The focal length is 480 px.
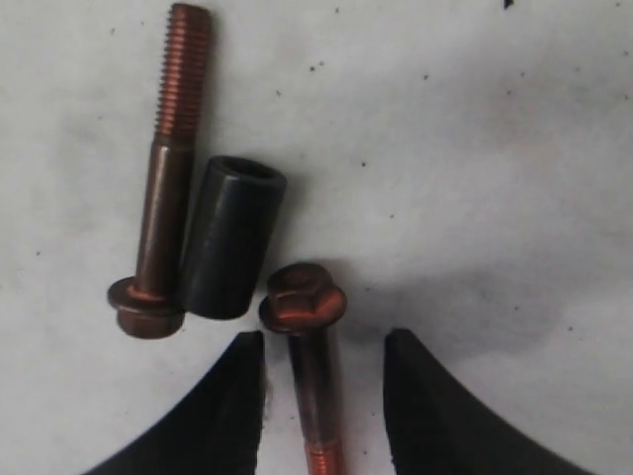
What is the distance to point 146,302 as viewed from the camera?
109 mm

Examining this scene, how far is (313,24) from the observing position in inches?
4.02

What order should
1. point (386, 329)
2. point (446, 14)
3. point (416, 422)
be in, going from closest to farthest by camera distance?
1. point (416, 422)
2. point (446, 14)
3. point (386, 329)

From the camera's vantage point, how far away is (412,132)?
108mm

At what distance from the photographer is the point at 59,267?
0.413 ft

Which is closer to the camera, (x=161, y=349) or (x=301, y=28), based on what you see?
(x=301, y=28)

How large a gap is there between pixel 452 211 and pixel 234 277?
52mm

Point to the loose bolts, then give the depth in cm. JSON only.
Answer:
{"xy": [157, 198], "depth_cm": 10.6}

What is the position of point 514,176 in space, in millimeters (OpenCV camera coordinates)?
(43, -9, 109)

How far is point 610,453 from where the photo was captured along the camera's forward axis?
0.418 feet

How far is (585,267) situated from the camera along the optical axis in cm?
11.4

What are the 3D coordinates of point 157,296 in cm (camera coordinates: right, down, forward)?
(-3.7, 1.8, 11.0)

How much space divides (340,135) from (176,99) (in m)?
0.036

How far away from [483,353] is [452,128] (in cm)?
5.7

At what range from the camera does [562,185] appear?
108 millimetres

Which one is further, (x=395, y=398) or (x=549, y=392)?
(x=549, y=392)

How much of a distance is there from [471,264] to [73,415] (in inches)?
4.68

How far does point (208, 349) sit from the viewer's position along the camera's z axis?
130 mm
